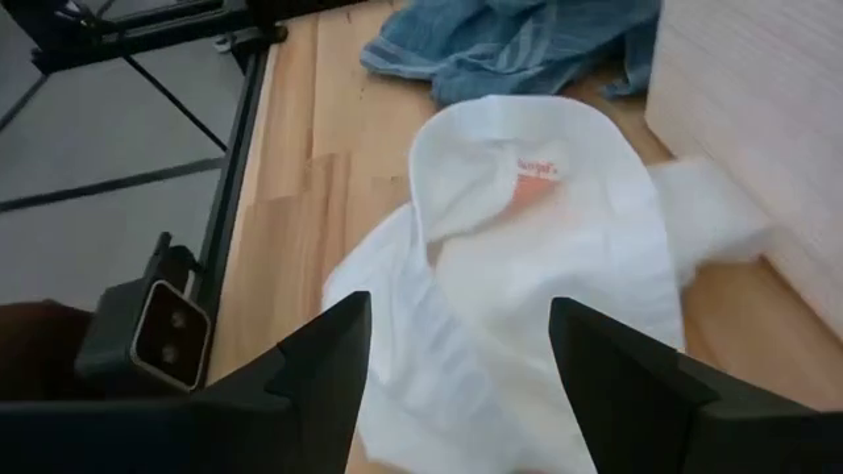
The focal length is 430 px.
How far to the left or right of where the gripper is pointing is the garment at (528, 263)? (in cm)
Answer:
That's 3.3 cm to the right.
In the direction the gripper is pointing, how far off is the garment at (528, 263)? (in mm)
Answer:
64 mm in the pointing direction.
